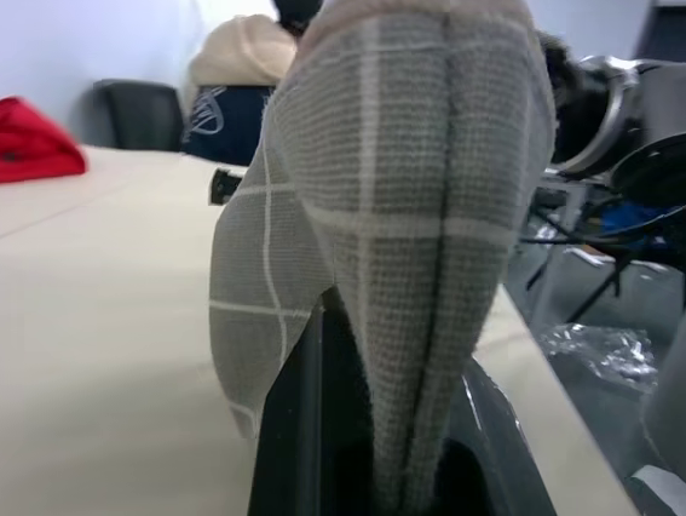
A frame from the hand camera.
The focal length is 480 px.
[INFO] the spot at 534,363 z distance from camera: 12.1 in
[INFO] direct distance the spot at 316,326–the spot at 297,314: 1.5 in
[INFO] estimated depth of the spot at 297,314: 4.4 in
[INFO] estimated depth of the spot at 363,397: 2.5 in
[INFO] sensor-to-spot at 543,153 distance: 2.7 in
